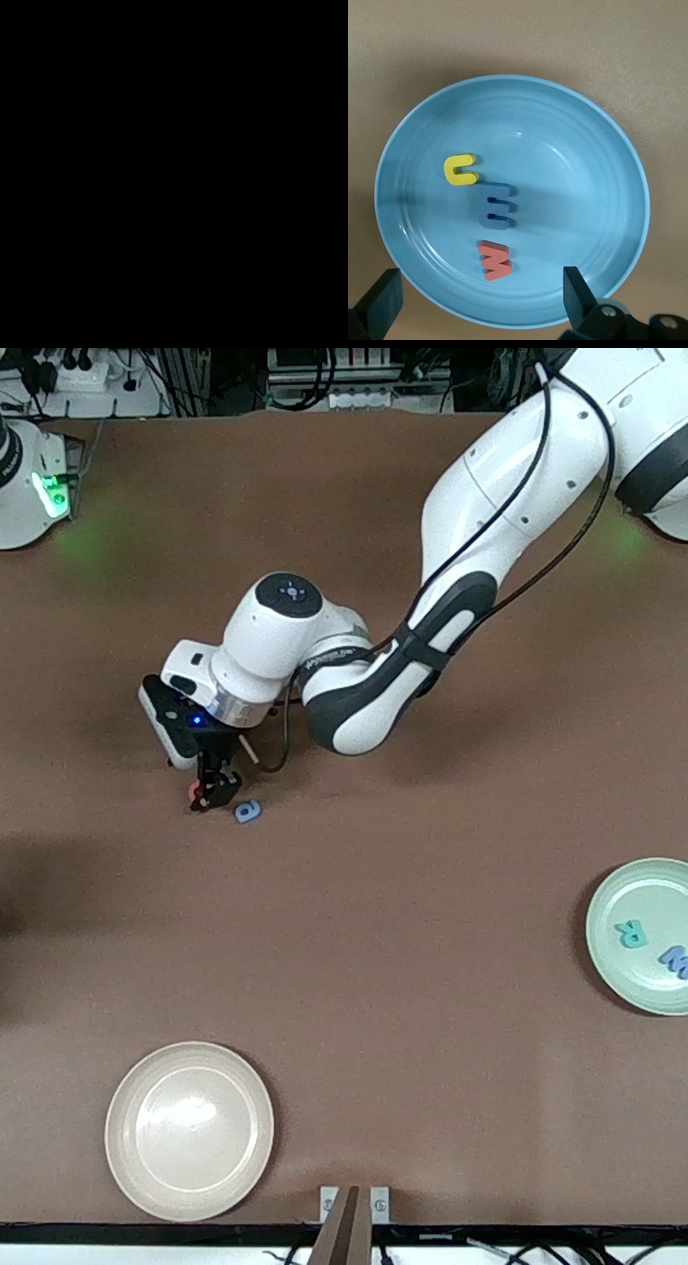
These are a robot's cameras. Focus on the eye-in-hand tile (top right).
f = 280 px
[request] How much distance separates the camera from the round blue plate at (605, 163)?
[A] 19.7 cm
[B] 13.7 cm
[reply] [A]
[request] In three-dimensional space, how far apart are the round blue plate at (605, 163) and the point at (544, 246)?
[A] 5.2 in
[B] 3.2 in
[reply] [B]
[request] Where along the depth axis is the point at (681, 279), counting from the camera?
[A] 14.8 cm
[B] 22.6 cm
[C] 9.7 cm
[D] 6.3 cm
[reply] [B]
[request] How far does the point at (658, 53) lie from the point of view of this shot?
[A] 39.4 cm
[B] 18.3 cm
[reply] [B]
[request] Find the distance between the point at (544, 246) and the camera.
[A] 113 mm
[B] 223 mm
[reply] [B]
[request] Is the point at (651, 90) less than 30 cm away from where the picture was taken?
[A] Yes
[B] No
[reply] [A]
